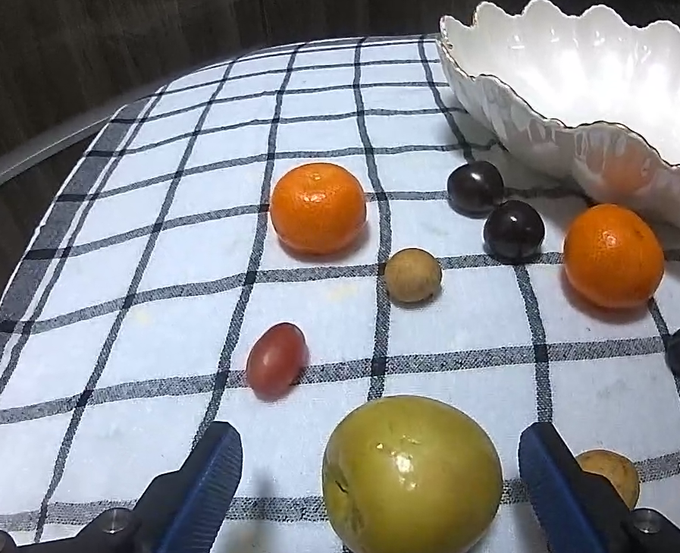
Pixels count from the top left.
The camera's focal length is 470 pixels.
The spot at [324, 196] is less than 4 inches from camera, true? No.
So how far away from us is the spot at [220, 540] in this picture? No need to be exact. 5 inches.
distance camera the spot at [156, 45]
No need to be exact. 22 inches.
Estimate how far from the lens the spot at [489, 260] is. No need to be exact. 8 inches.
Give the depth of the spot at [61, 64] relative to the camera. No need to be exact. 19 inches.
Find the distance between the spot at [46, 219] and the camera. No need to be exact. 10 inches.
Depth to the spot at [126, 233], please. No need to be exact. 10 inches.
